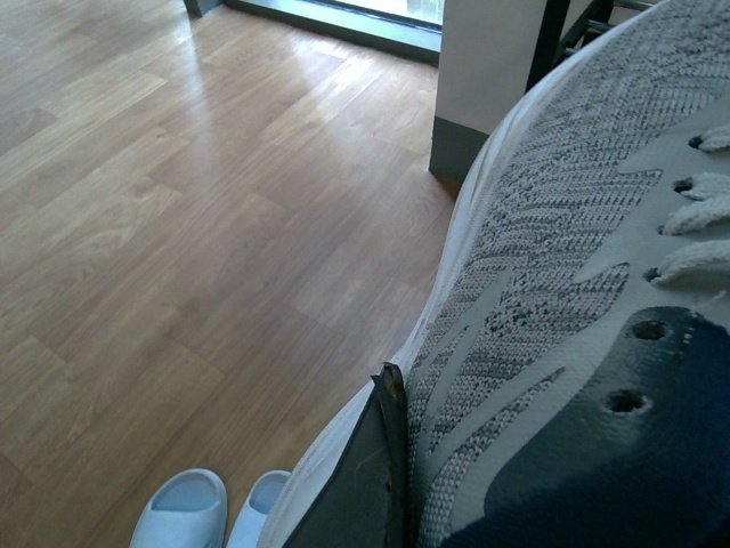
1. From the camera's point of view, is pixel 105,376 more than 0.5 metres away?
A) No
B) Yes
B
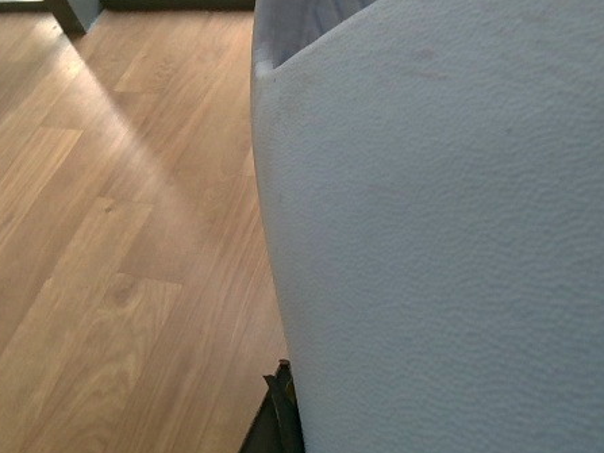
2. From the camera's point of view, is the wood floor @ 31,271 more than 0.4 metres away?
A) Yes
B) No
A
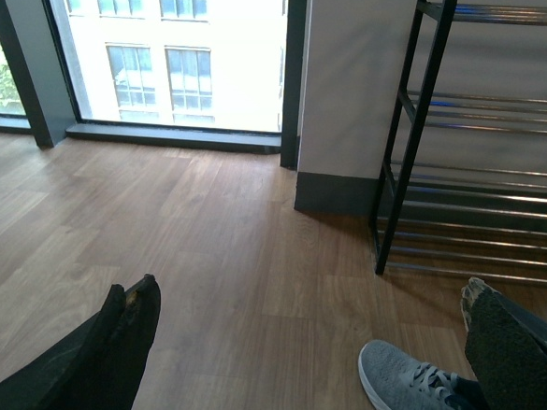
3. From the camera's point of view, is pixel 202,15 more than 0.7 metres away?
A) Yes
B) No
A
